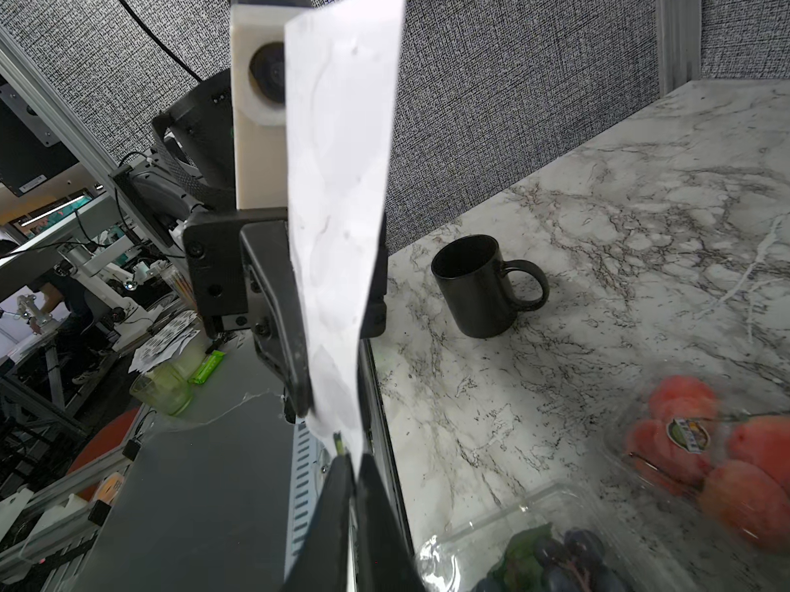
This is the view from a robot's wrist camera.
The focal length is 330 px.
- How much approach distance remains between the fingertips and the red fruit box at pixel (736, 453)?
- The approach depth from the fingertips to the red fruit box at pixel (736, 453) is about 8.8 cm.
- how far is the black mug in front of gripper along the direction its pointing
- Only counting the approach direction, the black mug is forward of the fingertip plane by 29.8 cm.
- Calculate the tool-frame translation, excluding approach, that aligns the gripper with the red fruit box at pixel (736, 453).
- In the end effector's frame, pointing the fingers straight at the red fruit box at pixel (736, 453) calls for a shift of 24.9 cm right and 10.0 cm down.
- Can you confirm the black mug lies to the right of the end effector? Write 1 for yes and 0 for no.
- 1
